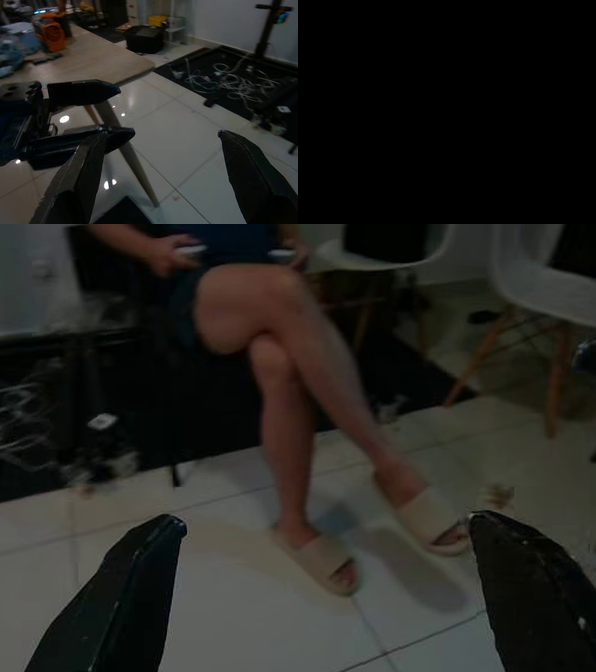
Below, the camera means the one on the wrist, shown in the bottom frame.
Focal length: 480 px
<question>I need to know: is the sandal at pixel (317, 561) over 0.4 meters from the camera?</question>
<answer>yes</answer>
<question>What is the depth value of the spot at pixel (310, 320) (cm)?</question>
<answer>about 86.3 centimeters</answer>
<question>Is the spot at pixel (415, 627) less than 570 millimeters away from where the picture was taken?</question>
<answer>no</answer>
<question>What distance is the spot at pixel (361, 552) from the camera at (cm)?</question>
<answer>about 113.1 centimeters</answer>
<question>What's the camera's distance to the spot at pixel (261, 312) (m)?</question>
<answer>about 0.890 meters</answer>
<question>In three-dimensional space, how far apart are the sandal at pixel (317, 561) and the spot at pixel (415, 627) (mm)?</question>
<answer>about 239 millimeters</answer>
